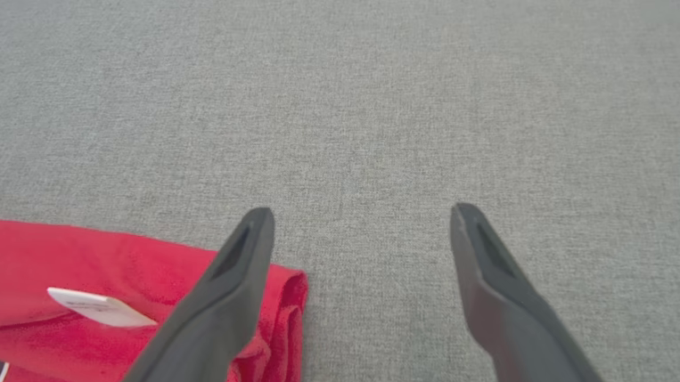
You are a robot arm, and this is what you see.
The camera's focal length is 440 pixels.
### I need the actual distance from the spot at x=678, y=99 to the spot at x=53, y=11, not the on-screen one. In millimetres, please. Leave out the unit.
428

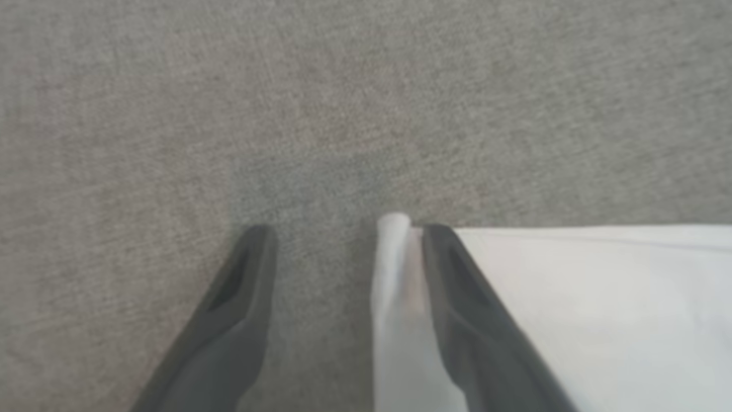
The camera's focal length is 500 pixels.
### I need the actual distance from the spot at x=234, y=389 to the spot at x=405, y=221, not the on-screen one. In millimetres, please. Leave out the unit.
44

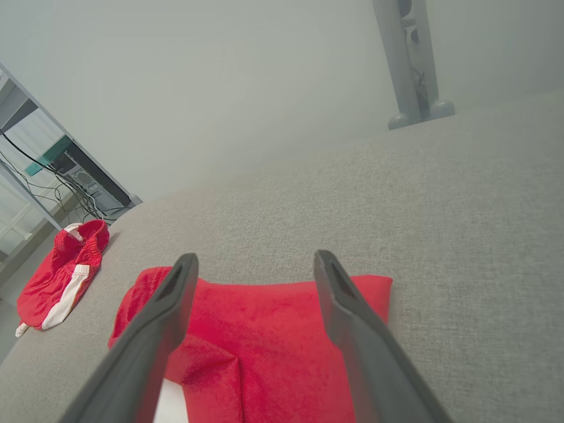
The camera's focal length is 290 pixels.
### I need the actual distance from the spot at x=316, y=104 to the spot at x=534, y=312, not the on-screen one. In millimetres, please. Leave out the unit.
543

